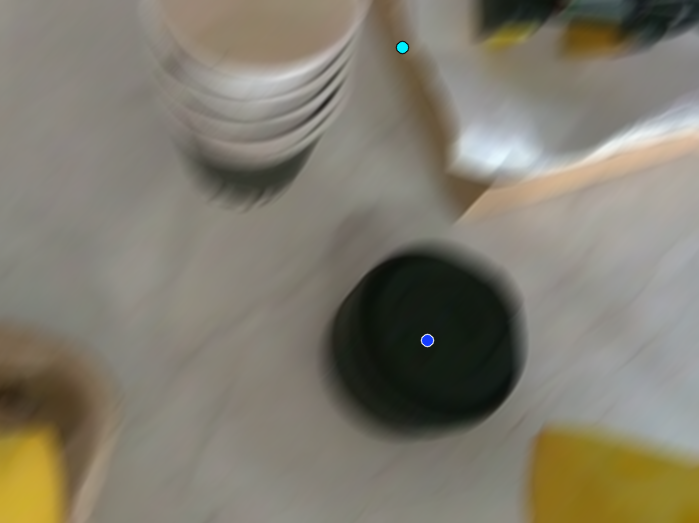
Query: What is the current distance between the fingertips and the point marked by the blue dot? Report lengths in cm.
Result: roughly 26.3 cm
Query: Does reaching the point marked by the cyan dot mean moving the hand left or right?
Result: right
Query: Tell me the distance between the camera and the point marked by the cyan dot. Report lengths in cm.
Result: roughly 45.2 cm
